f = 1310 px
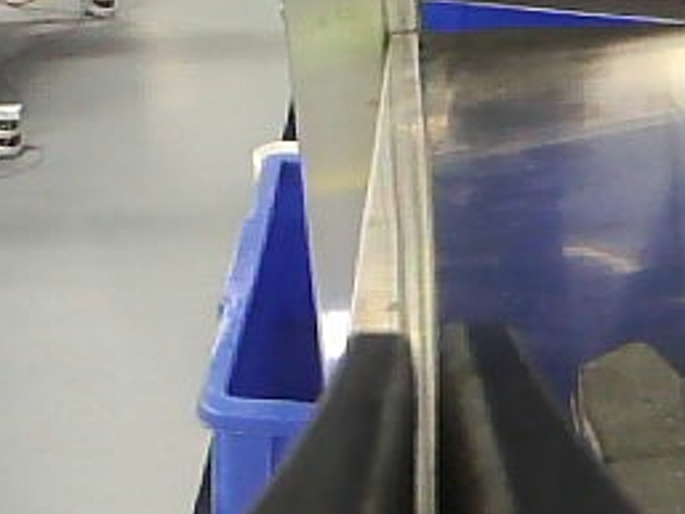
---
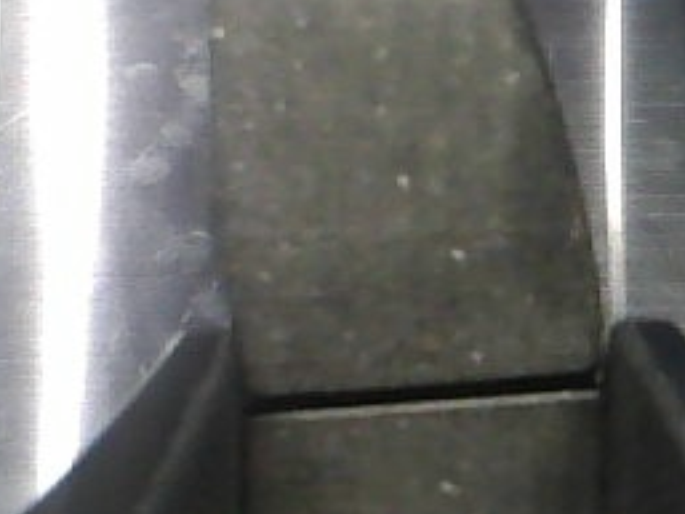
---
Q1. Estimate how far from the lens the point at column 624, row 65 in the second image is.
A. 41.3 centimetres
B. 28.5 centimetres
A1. B

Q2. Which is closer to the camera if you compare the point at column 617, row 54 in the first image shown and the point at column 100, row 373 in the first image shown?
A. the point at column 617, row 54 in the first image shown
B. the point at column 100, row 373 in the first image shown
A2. A

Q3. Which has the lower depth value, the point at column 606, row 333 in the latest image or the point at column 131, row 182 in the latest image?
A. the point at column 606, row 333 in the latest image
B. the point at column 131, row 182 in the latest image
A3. A

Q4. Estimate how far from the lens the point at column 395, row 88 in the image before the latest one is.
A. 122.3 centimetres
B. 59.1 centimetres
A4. B

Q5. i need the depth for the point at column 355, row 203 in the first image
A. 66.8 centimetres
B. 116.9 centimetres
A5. A

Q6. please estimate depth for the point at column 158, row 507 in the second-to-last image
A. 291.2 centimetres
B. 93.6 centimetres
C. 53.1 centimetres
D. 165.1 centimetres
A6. D

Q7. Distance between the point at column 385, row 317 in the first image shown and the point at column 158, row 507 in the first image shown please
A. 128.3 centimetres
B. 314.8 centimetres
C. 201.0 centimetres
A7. A

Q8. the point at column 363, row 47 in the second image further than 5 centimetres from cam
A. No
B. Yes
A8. B

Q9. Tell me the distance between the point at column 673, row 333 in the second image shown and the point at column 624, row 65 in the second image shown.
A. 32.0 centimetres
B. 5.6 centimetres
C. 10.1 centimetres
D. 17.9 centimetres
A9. D

